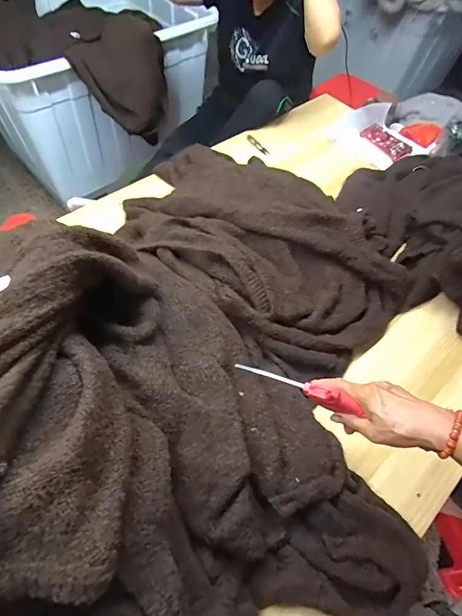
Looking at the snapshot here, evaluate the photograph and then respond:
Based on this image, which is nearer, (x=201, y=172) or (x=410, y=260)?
(x=410, y=260)

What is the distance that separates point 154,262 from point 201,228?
14.3cm

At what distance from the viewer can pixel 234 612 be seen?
1.574ft

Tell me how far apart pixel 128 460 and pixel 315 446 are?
29.9 centimetres

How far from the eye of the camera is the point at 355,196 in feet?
3.298

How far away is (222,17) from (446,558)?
183.0 cm

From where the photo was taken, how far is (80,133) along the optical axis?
56.51 inches

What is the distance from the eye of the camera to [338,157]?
124.1 centimetres

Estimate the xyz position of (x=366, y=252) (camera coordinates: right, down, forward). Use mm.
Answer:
(288, -120, 779)

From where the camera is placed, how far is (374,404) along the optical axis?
42.6cm

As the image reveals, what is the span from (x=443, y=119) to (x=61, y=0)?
1711 mm

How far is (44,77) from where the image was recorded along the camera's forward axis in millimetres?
1208

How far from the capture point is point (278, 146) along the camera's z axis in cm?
123.3

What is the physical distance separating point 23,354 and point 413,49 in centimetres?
207.8

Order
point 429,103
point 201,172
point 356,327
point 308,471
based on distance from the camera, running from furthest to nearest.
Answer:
point 429,103, point 201,172, point 356,327, point 308,471

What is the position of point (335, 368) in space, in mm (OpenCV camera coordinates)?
(203, 117, 713)

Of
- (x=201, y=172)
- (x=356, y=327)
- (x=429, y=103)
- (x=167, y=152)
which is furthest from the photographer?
(x=429, y=103)

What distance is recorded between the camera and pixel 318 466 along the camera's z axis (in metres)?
0.551

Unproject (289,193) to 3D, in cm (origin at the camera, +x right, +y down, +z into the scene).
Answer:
(12.5, -24.3, 77.6)

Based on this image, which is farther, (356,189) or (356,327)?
(356,189)

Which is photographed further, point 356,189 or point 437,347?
point 356,189

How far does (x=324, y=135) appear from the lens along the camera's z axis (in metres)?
1.229

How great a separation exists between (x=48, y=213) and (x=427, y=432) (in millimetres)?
1926
